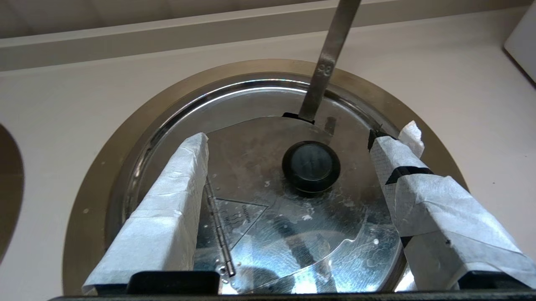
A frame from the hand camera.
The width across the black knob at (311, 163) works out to 0.041 meters.
